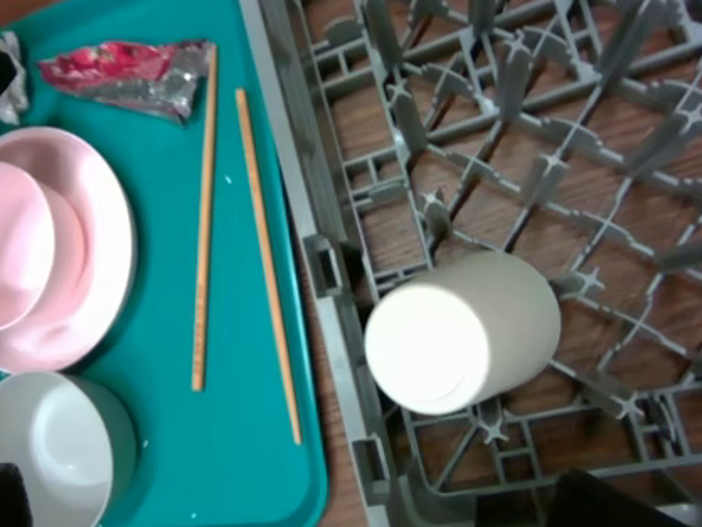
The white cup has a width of 5.6 centimeters.
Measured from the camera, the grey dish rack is 23.8 centimeters away.
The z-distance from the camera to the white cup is 21.7 centimeters.
